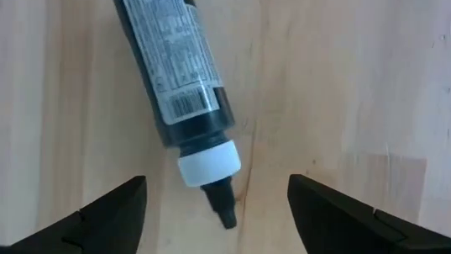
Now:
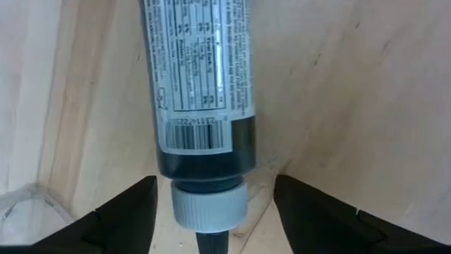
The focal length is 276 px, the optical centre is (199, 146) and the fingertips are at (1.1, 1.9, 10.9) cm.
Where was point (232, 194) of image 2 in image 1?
[224, 145]
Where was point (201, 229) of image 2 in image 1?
[206, 181]
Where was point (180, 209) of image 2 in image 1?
[186, 171]
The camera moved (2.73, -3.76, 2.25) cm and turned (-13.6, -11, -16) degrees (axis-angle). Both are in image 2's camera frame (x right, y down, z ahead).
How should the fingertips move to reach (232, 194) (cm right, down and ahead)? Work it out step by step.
In image 1: (224, 145)
Lens distortion: small
With the camera's turn undone = (224, 145) rotated by (13.6, 11, 16) degrees = (289, 93)
Parallax in y = 93 - 194 = -101 px
Pixels from centre = 93 - 146 = -53 px
Depth = (focal length * move down - pixels from centre * move ahead) / parallax = (276 * (-3.76) - (-53) * 2.25) / (-101) = (-1037.76 - (-119.25)) / (-101) = -918.51 / (-101) = 9.1 cm
Right of the camera = (x - centre x) * depth / focal length = (232 - 199) * 9.1 / 276 = 1.1 cm
Down from the camera = (y - centre y) * depth / focal length = (194 - 146) * 9.1 / 276 = 1.6 cm
From the fingertips = (right, down, depth) - fingertips = (1.1, 1.6, 9.1) - (1.1, 1.9, 10.9) = (0.0, -0.3, -1.8) cm
Is that point where the fingertips would close? yes
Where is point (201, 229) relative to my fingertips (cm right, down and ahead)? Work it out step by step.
In image 1: (206, 181)
Lens distortion: small
With the camera's turn undone = (206, 181) rotated by (13.6, 11, 16) degrees = (258, 124)
Parallax in y = 124 - 229 = -105 px
Pixels from centre = 124 - 146 = -22 px
Depth = (focal length * move down - pixels from centre * move ahead) / parallax = (276 * (-3.76) - (-22) * 2.25) / (-105) = (-1037.76 - (-49.5)) / (-105) = -988.26 / (-105) = 9.4 cm
Right of the camera = (x - centre x) * depth / focal length = (201 - 199) * 9.4 / 276 = 0.1 cm
Down from the camera = (y - centre y) * depth / focal length = (229 - 146) * 9.4 / 276 = 2.8 cm
From the fingertips = (right, down, depth) - fingertips = (0.1, 2.8, 9.4) - (1.1, 1.9, 10.9) = (-1.0, 0.9, -1.5) cm
Is that point where the fingertips would close? yes
